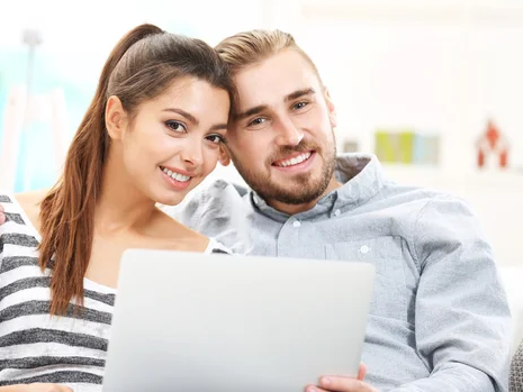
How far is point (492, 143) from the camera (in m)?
3.48
